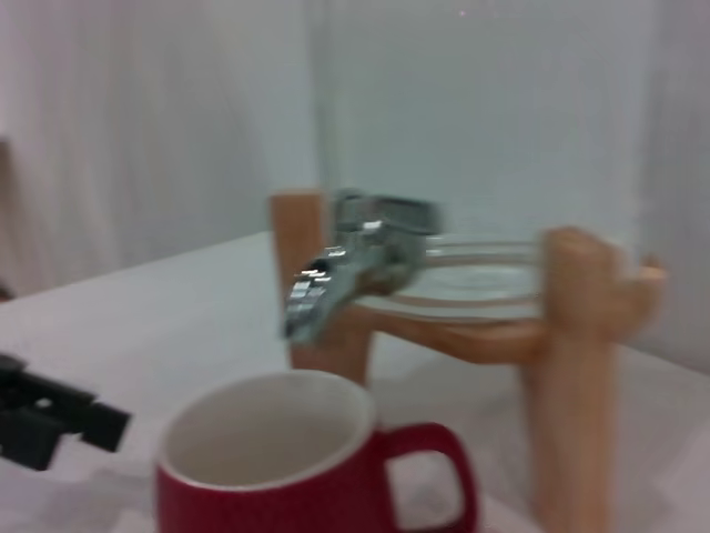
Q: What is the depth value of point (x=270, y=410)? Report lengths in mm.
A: It's roughly 312 mm from the lens.
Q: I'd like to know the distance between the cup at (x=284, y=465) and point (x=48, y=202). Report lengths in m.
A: Around 1.233 m, point to point.
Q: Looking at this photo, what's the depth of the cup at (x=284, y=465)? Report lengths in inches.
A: Estimated at 12.2 in.
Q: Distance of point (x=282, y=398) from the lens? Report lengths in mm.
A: Its depth is about 312 mm.
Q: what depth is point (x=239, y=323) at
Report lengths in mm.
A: Point (x=239, y=323) sits about 604 mm away.
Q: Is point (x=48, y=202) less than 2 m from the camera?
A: Yes.
